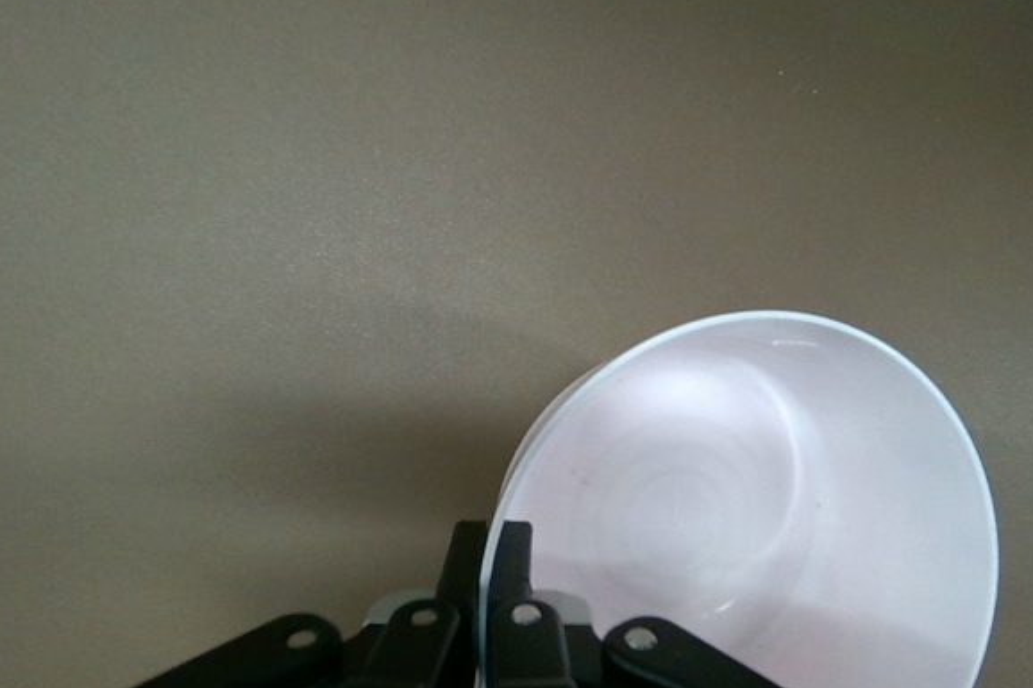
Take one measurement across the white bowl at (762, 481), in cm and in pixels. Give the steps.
Physical span: about 10.3 cm
Opposite edges: (543, 415), (996, 577)
Apparent span = sqrt((996 - 543)^2 + (577 - 415)^2) = 481 px
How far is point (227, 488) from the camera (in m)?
0.213
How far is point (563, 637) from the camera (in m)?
0.115
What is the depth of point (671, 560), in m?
0.185
